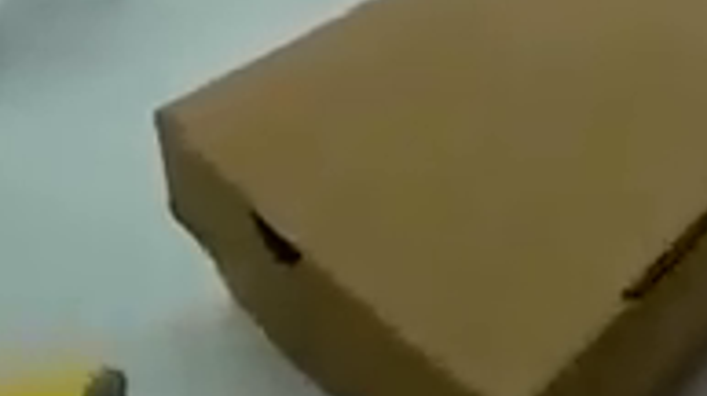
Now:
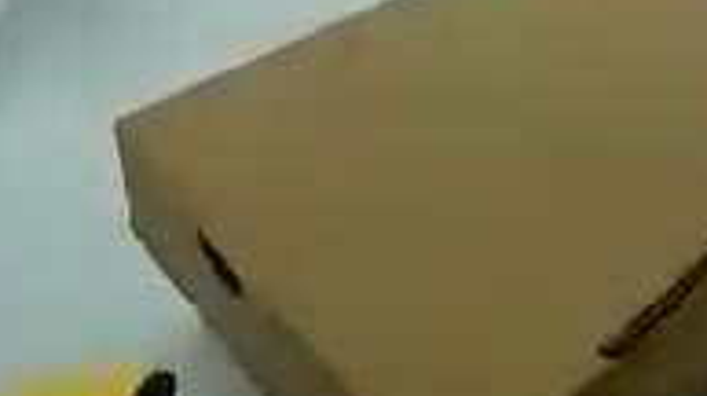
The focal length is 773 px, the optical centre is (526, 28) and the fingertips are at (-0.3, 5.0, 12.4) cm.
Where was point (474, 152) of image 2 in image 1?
[499, 128]
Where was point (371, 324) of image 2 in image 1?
[422, 281]
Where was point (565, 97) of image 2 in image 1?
[576, 75]
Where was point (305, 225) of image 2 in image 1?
[349, 198]
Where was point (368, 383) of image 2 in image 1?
[420, 334]
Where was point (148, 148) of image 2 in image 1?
[190, 135]
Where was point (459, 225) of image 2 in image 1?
[493, 193]
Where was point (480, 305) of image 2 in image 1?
[518, 260]
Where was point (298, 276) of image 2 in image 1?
[346, 245]
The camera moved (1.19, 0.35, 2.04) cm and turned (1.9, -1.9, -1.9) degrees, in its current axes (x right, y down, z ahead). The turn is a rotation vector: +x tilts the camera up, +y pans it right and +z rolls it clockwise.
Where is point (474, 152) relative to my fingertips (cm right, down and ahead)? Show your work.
In image 1: (499, 128)
Lens distortion: small
Corrected for the turn = (499, 128) rotated by (-1.9, 1.9, 1.9) degrees = (521, 154)
Parallax in x = 521 - 474 = 47 px
Pixels from centre = 521 - 526 = -5 px
Depth = (focal length * move right - pixels from centre * move ahead) / parallax = (773 * 1.19 - (-5) * 2.04) / 47 = (919.87 - (-10.2)) / 47 = 930.07 / 47 = 19.8 cm
Right of the camera = (x - centre x) * depth / focal length = (474 - 526) * 19.8 / 773 = -1.3 cm
Down from the camera = (y - centre y) * depth / focal length = (152 - 28) * 19.8 / 773 = 3.2 cm
Offset = (right, down, depth) - fingertips = (-1.3, 3.2, 19.8) - (-0.3, 5.0, 12.4) = (-1.0, -1.8, 7.4) cm
Between the fingers? no
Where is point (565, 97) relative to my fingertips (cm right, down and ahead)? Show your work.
In image 1: (576, 75)
Lens distortion: small
Corrected for the turn = (576, 75) rotated by (-1.9, 1.9, 1.9) degrees = (600, 103)
Parallax in x = 600 - 565 = 35 px
Pixels from centre = 600 - 526 = 74 px
Depth = (focal length * move right - pixels from centre * move ahead) / parallax = (773 * 1.19 - 74 * 2.04) / 35 = (919.87 - 150.96) / 35 = 768.91 / 35 = 22.0 cm
Right of the camera = (x - centre x) * depth / focal length = (565 - 526) * 22.0 / 773 = 1.1 cm
Down from the camera = (y - centre y) * depth / focal length = (97 - 28) * 22.0 / 773 = 2.0 cm
Offset = (right, down, depth) - fingertips = (1.1, 2.0, 22.0) - (-0.3, 5.0, 12.4) = (1.4, -3.0, 9.6) cm
Between the fingers? no
